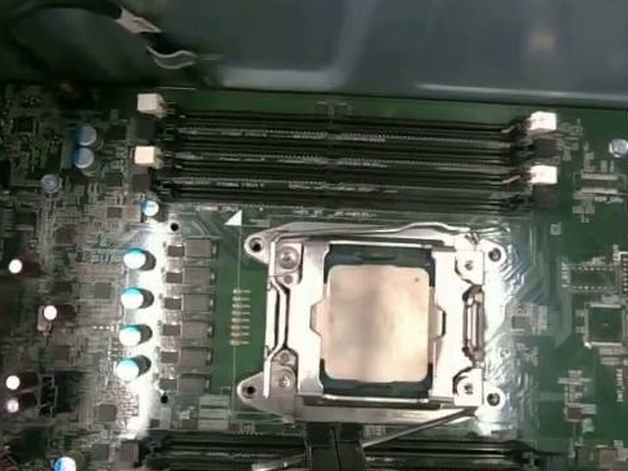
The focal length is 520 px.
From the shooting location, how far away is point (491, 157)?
0.677ft

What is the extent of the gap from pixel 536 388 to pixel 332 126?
0.130 meters

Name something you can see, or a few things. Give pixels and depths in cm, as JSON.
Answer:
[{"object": "cpu cover", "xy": [284, 322], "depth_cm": 19.2}, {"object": "thin metal lever", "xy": [400, 434], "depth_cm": 19.3}]

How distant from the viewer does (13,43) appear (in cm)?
16.1

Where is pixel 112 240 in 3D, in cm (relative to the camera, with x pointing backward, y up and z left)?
(-19.8, -0.2, 7.9)

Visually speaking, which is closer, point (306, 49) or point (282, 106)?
point (306, 49)

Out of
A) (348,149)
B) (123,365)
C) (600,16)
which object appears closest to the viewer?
(600,16)

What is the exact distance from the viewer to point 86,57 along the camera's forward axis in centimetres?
18.4

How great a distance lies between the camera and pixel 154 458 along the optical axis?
0.588ft

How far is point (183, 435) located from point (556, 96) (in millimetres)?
197

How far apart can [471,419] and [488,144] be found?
0.356 ft

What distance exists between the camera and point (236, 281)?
19.8 centimetres

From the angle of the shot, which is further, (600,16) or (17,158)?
(17,158)

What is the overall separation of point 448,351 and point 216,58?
140 mm

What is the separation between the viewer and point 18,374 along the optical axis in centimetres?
18.0

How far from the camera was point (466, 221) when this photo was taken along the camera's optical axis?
0.206 metres

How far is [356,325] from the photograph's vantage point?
0.627 feet

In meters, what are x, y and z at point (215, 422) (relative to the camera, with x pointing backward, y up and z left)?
(-0.192, -0.071, 0.037)
